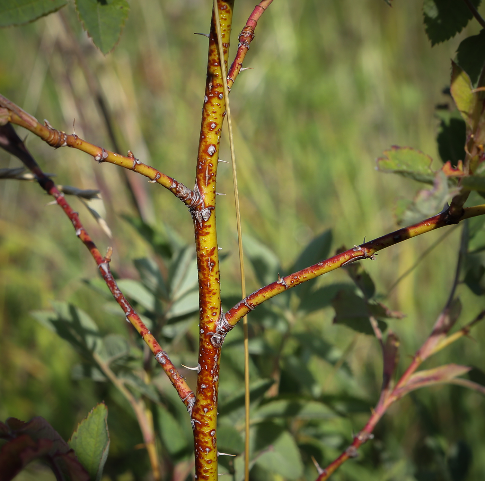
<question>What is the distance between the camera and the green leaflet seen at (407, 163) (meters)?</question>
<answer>Depth: 0.209 m.</answer>
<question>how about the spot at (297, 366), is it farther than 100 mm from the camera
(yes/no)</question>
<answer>Yes.</answer>
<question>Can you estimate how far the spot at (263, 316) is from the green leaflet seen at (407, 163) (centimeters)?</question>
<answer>Close to 12.0 cm.</answer>
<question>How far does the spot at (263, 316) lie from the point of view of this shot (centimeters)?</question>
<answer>Approximately 30.1 cm.</answer>
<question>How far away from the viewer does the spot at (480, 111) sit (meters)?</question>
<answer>Roughly 0.193 m from the viewpoint.</answer>
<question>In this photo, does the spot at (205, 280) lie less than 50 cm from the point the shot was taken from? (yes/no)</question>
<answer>Yes.</answer>
